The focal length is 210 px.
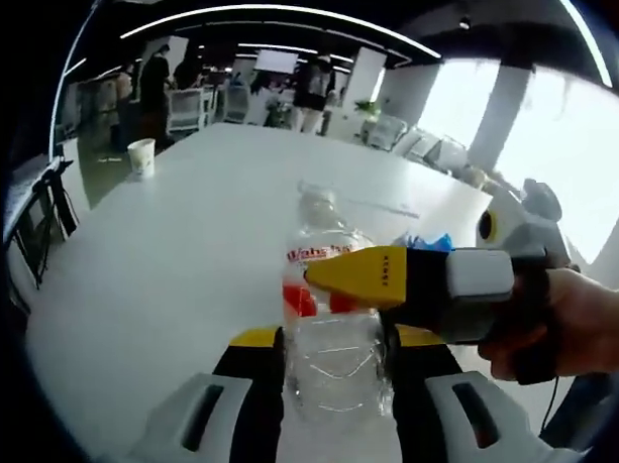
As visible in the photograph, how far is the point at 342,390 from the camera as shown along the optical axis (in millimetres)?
79

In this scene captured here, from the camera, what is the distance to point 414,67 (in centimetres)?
347.5

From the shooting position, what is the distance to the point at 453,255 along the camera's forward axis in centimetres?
7.9

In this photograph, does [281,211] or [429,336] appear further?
[281,211]

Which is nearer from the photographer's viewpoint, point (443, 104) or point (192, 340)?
point (192, 340)

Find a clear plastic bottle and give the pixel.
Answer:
(335, 342)

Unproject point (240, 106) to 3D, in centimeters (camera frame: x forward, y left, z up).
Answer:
(238.7, 94.7, 165.1)

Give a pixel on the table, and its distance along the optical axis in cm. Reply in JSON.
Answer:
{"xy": [189, 241], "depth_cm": 27.4}

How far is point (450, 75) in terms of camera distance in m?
2.43

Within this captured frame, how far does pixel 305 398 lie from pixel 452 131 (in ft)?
12.52

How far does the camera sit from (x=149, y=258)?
23.2cm

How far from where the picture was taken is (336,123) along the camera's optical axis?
9.120ft

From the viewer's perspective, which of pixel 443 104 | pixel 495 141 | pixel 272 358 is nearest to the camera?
pixel 272 358

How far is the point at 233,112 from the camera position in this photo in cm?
250.7

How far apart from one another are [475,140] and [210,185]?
3.20m

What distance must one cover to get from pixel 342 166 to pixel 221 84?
304.9 cm

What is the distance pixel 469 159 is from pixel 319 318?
3226 millimetres

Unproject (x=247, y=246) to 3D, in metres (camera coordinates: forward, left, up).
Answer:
(0.293, 0.087, -0.021)

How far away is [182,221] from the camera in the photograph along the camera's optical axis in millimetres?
304
